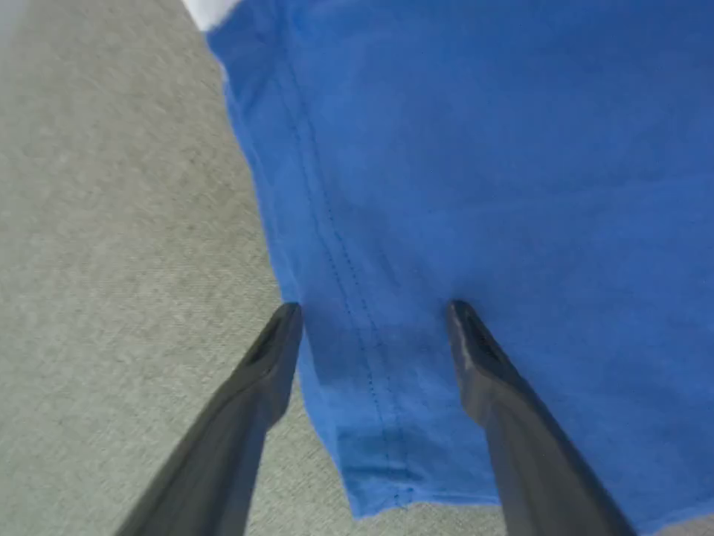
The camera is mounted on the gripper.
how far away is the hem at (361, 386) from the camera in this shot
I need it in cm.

~11.4 cm

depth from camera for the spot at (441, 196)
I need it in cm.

~10.1 cm

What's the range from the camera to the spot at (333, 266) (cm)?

~11.0 cm

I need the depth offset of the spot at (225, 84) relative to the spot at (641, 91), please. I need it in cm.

~2.2 cm

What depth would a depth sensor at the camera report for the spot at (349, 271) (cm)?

~10.9 cm

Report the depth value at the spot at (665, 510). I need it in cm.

~10.0 cm

